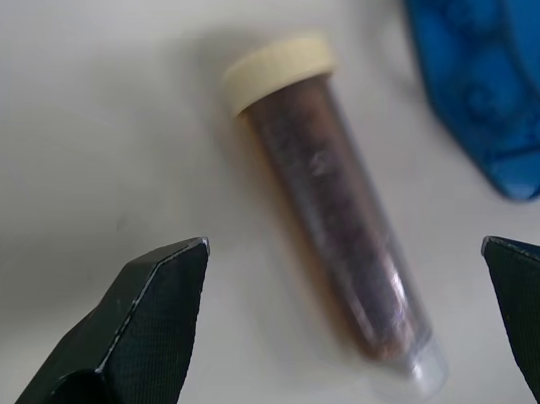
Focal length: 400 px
Operator: What is the distance between the camera and the cream cap? Reply in plain English.
Robot: Roughly 0.116m from the viewpoint.
Operator: How wide does the cream cap measure? Reply in plain English.
Robot: Something like 0.013m.
